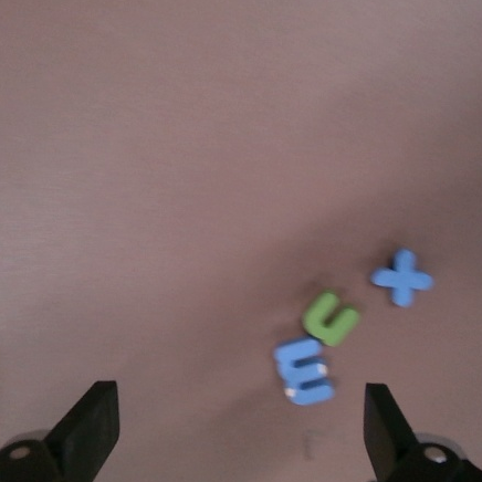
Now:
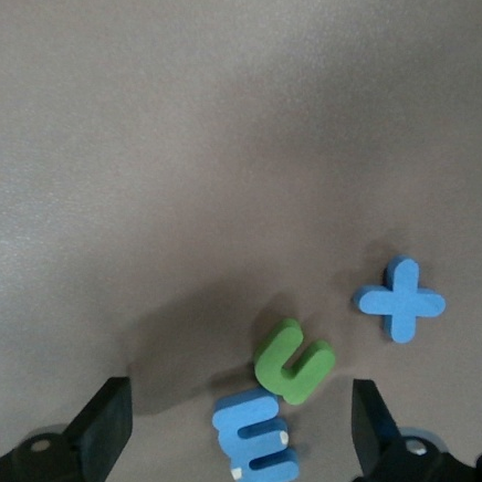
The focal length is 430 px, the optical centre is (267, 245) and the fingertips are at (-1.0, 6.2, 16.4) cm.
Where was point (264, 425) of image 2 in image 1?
[310, 359]
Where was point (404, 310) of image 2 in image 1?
[404, 284]
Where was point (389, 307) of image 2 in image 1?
[394, 282]
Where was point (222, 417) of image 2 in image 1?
[280, 352]
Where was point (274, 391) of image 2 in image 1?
[317, 336]
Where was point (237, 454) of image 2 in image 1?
[290, 378]
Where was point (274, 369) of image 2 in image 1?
[316, 322]
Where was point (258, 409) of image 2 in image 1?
[305, 348]
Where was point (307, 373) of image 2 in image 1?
[340, 325]
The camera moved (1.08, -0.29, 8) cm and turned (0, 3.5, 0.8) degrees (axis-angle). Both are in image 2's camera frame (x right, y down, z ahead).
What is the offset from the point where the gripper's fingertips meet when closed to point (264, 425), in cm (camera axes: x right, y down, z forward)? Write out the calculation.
In image 1: (310, 359)
Lens distortion: small
Without the rotation = (310, 359) rotated by (0, -3.5, -0.8) degrees = (285, 358)
Shift in y = 358 - 425 = -67 px
Pixels from centre = 358 - 245 = 113 px
Depth = (focal length * move down - pixels from centre * move ahead) / shift = (430 * (-0.29) - 113 * 8) / (-67) = (-124.7 - 904) / (-67) = -1028.7 / (-67) = 15.4 cm
Right of the camera = (x - centre x) * depth / focal length = (264 - 267) * 15.4 / 430 = -0.1 cm
Down from the camera = (y - centre y) * depth / focal length = (425 - 245) * 15.4 / 430 = 6.4 cm
From the fingertips = (right, down, depth) - fingertips = (-0.1, 6.4, 15.4) - (-1.0, 6.2, 16.4) = (0.9, 0.2, -1.0) cm
If I closed now, would that point be between the fingertips? yes
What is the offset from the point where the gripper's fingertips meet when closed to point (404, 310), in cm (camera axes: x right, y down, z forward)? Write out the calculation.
In image 1: (404, 284)
Lens distortion: small
Without the rotation = (404, 284) rotated by (0, -3.5, -0.8) degrees = (376, 282)
Shift in x = 376 - 404 = -28 px
Pixels from centre = 376 - 267 = 109 px
Depth = (focal length * move right - pixels from centre * move ahead) / shift = (430 * 1.08 - 109 * 8) / (-28) = (464.4 - 872) / (-28) = -407.6 / (-28) = 14.6 cm
Right of the camera = (x - centre x) * depth / focal length = (404 - 267) * 14.6 / 430 = 4.7 cm
Down from the camera = (y - centre y) * depth / focal length = (310 - 245) * 14.6 / 430 = 2.2 cm
From the fingertips = (right, down, depth) - fingertips = (4.7, 2.2, 14.6) - (-1.0, 6.2, 16.4) = (5.7, -4.0, -1.8) cm
If I closed now, would that point be between the fingertips? no
